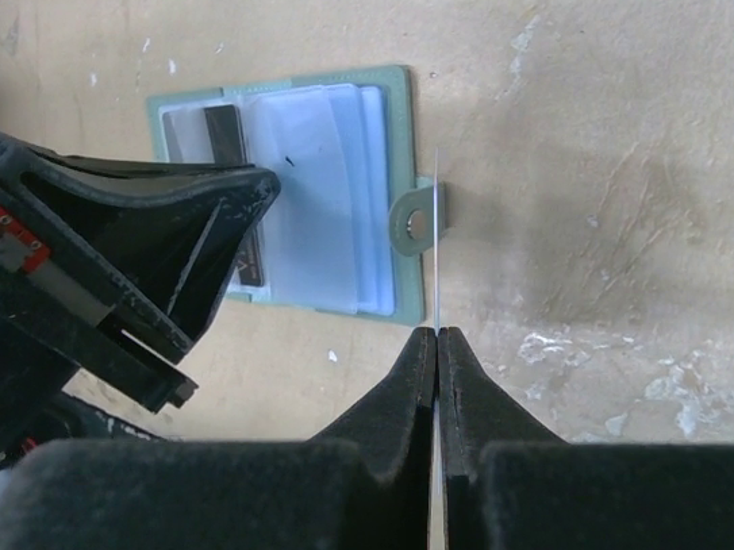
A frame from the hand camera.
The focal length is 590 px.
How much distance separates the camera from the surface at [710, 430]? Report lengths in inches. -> The depth is 7.2 inches.
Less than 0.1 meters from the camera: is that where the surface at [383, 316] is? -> No.
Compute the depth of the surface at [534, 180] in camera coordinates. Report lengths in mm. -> That's 201 millimeters.
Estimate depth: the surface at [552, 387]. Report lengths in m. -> Looks like 0.216 meters.
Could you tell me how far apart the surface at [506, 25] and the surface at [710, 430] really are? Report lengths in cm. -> Just about 15.3 centimeters.
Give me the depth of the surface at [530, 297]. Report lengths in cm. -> Somewhere near 21.3 centimeters.
